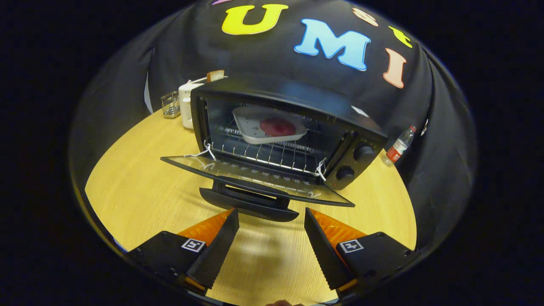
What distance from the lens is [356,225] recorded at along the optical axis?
23.4 cm

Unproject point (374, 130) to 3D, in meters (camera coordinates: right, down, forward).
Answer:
(0.156, -0.051, 0.175)

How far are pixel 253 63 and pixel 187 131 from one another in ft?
1.582

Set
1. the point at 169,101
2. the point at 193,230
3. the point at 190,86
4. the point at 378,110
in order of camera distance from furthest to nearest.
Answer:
the point at 378,110 → the point at 169,101 → the point at 190,86 → the point at 193,230

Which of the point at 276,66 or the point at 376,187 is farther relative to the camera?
the point at 276,66

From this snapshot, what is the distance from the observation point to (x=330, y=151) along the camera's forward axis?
0.254 meters

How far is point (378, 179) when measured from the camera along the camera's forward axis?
1.211 ft

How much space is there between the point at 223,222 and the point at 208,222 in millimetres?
15

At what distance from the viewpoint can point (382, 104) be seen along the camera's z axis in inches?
22.22

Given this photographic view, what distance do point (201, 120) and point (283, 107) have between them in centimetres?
15.6

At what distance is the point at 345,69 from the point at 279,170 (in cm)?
66.1

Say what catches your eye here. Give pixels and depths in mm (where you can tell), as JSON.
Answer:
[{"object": "white plate", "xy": [254, 128]}, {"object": "small glass holder", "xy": [170, 103]}, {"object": "round wooden table", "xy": [140, 191]}, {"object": "black toaster oven", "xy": [348, 123], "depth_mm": 174}, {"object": "plastic bottle", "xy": [398, 146]}]

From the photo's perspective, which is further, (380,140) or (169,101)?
(169,101)

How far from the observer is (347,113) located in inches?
7.72

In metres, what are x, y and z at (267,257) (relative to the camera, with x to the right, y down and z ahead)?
(-0.013, 0.183, 0.169)

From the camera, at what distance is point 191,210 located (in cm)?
20.3

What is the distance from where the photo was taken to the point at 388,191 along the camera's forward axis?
1.085 ft

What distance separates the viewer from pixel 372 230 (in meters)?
0.223
